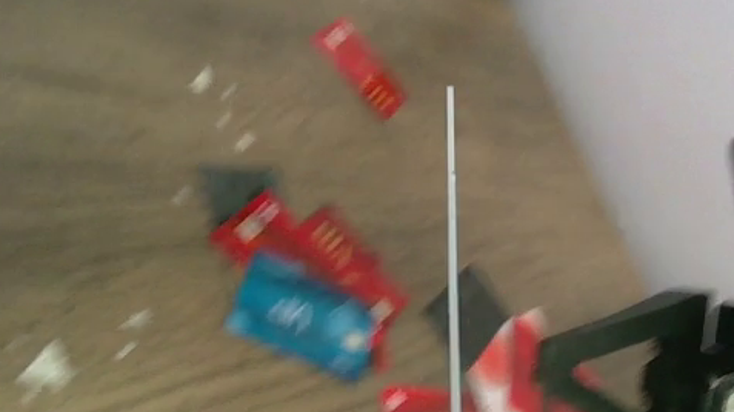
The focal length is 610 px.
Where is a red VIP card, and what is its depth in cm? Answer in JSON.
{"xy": [337, 40], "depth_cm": 48.3}
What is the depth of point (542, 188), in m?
0.630
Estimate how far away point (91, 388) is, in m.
0.252
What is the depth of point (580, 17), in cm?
80.2
